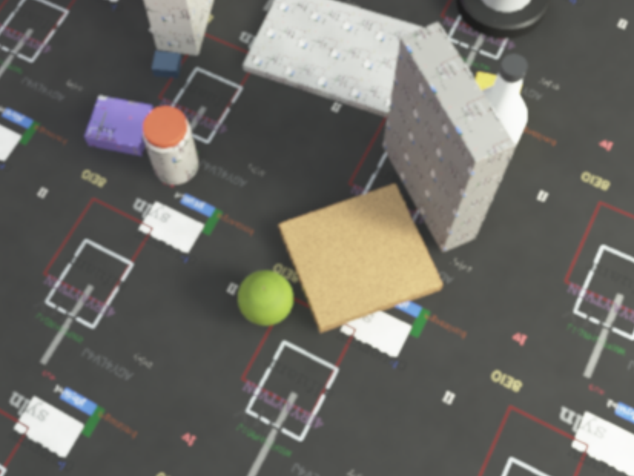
The distance between the lens and the book near (x=329, y=49) is 4.7 feet.
The distance between the lens and the block near (x=166, y=65) is 4.7 feet.
The distance between the lens and the box near (x=359, y=257) is 4.3 feet.
The distance between the lens and the surface at (x=306, y=86) is 4.7 feet.
The distance between the lens and the surface at (x=335, y=260) is 4.3 feet.
The distance between the lens and the jar near (x=169, y=145) is 4.1 feet.
